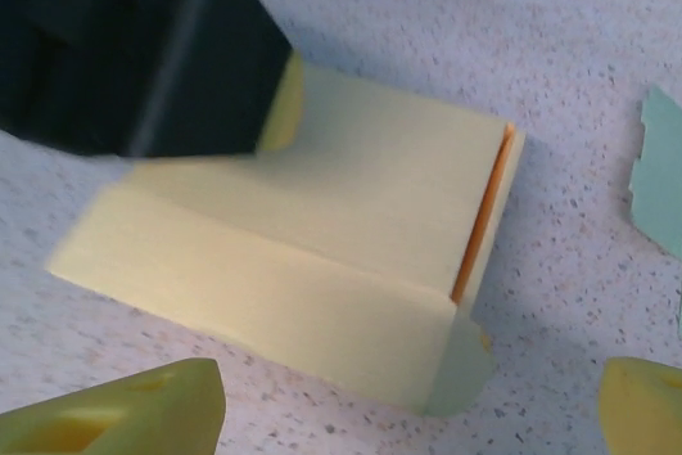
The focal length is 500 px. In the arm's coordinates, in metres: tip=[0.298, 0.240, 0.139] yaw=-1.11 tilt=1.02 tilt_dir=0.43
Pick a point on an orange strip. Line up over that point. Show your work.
Orange strip: pixel (484, 206)
Going straight down, the gripper lands at: (396, 452)
Gap right in the image ≈ 0.036 m
Gap up in the image ≈ 0.088 m
Image right, in the arm's axes = (cos(yaw), sin(yaw)) = (cos(-1.11), sin(-1.11)) = (0.445, -0.896)
Image up, in the arm's axes = (-sin(yaw), cos(yaw)) = (0.896, 0.445)
Move = gap right × image right + gap up × image up = 0.036 × (0.445, -0.896) + 0.088 × (0.896, 0.445) = (0.095, 0.007) m
New position = tip + move = (0.298, 0.240) + (0.095, 0.007) = (0.393, 0.247) m
Length of the move = √(0.095² + 0.007²) = 0.095 m
Lined up before moving (within 0.02 m)? 0.095 ≥ 0.02, so no
